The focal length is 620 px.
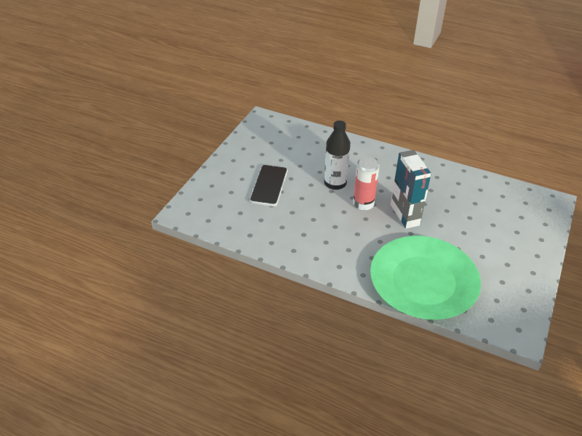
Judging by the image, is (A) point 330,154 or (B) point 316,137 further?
(B) point 316,137

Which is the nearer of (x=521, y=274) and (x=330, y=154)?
(x=521, y=274)

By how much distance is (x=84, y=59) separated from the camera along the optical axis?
3240 millimetres

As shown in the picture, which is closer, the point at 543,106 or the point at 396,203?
the point at 396,203

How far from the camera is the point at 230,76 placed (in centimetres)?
313.0

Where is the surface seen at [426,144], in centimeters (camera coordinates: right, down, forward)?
(59.9, -32.3, 274.2)

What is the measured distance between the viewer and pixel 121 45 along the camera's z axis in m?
3.346

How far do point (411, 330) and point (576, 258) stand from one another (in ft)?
2.376

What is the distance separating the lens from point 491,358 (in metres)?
1.959

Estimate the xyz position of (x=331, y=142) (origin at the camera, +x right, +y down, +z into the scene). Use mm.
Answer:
(98, -185, 1512)

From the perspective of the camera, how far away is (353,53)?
10.841ft

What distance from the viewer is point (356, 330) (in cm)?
203.2

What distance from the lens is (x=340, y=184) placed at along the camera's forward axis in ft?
5.218

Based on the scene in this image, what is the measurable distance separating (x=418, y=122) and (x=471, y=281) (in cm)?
161.7

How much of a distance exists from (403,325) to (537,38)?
2.180m

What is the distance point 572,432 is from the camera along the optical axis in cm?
178.4

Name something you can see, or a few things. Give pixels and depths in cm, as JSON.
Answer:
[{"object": "bottle", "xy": [337, 157], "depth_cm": 152.6}, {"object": "box", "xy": [410, 188], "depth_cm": 142.4}]

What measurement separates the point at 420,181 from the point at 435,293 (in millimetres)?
254
